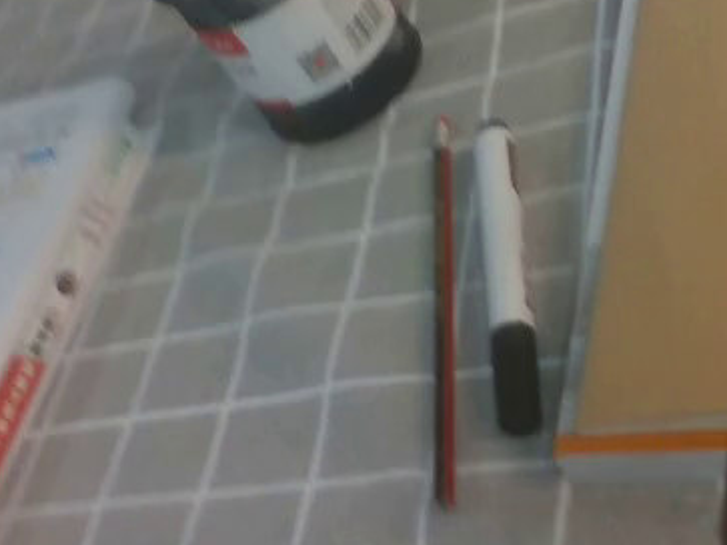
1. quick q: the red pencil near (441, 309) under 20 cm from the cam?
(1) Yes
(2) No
2
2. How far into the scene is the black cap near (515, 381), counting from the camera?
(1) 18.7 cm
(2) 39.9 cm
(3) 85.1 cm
2
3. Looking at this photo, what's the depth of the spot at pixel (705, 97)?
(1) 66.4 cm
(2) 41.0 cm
2
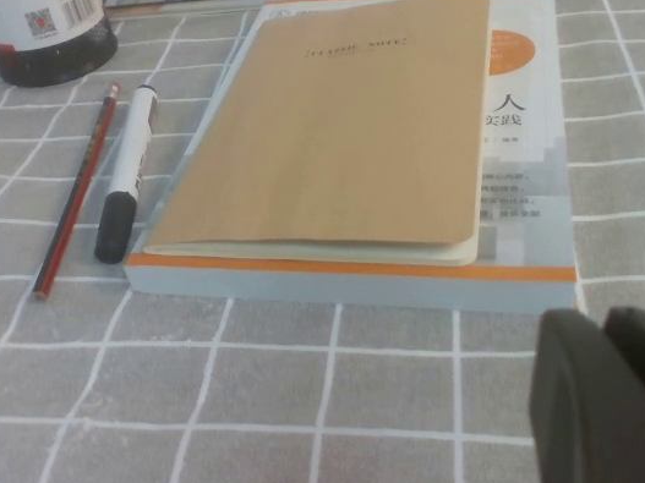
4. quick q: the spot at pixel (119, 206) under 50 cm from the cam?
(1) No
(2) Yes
2
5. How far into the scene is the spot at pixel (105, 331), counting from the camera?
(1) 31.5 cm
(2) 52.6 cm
1
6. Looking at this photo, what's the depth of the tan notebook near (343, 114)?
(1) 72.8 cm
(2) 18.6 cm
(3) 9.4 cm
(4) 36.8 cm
4
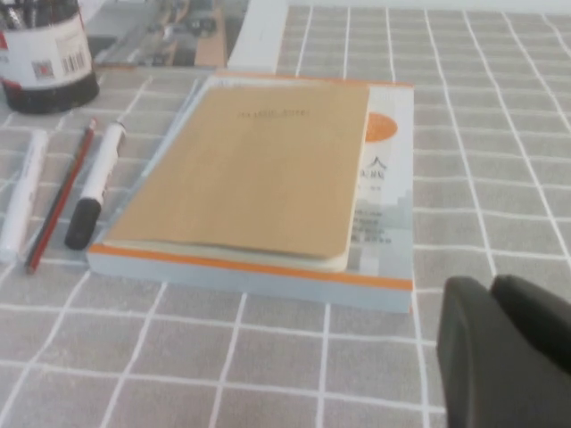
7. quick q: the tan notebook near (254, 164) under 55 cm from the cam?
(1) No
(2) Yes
2
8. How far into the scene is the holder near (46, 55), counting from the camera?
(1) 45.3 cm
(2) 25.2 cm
1
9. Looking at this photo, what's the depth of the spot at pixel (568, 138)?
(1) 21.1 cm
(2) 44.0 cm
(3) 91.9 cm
2
